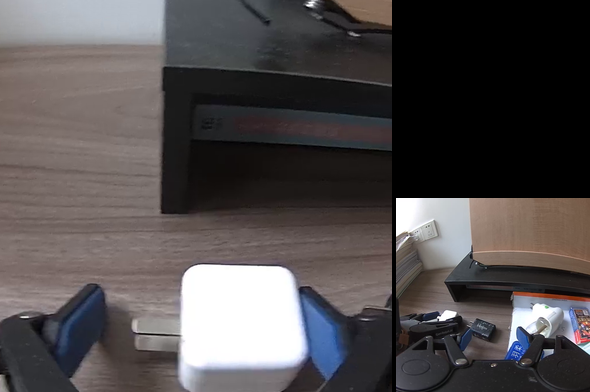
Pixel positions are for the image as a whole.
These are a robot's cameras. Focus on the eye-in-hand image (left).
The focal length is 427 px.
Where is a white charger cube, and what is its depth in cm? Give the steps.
Location: (240, 328)
Endpoints: (179, 329), (305, 329)
Apparent size = 305 − 179 = 126 px
Actual size ≈ 3.9 cm
Distance from the camera = focal length × actual size ÷ apparent size = 427 × 3.9 ÷ 126 = 13.2 cm
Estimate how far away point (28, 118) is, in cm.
25.6
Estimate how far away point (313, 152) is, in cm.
25.0
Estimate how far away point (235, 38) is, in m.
0.18
